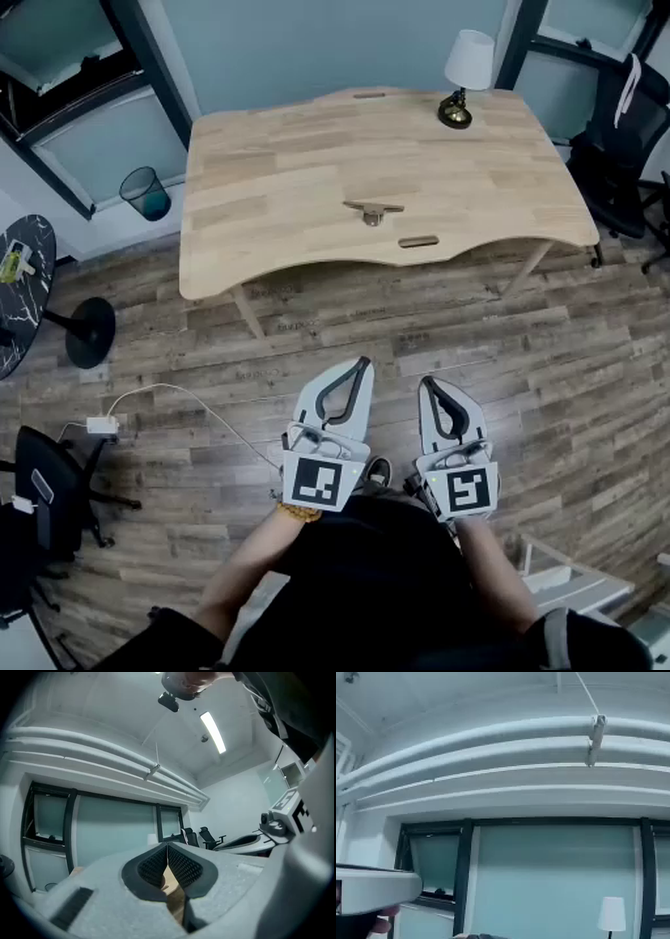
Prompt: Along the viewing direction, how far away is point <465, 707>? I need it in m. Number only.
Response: 2.04

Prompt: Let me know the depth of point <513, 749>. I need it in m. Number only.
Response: 1.19

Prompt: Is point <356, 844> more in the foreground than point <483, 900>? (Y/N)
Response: N

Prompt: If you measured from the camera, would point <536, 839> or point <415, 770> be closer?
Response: point <415, 770>

